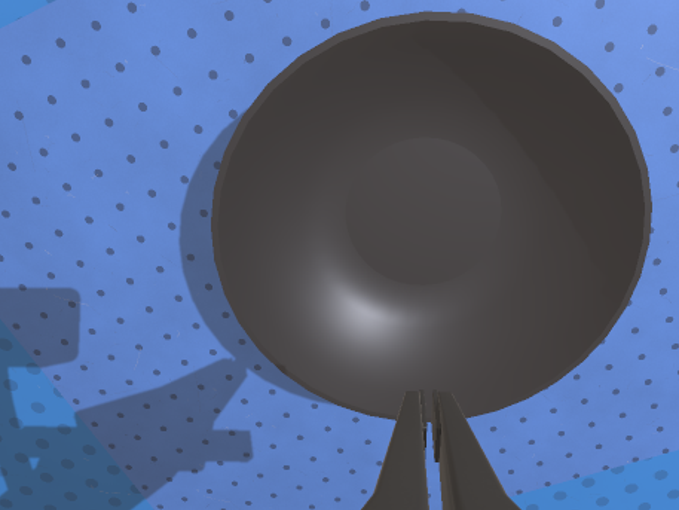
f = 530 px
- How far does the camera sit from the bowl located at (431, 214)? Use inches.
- Around 10.6 in
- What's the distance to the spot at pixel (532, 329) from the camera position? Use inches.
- Around 10.5 in
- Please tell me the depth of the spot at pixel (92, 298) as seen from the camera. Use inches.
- Around 12.3 in
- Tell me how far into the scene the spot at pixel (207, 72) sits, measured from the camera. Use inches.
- Around 10.1 in
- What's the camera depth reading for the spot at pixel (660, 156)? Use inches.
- Around 9.9 in
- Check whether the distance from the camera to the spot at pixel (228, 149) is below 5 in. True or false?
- False
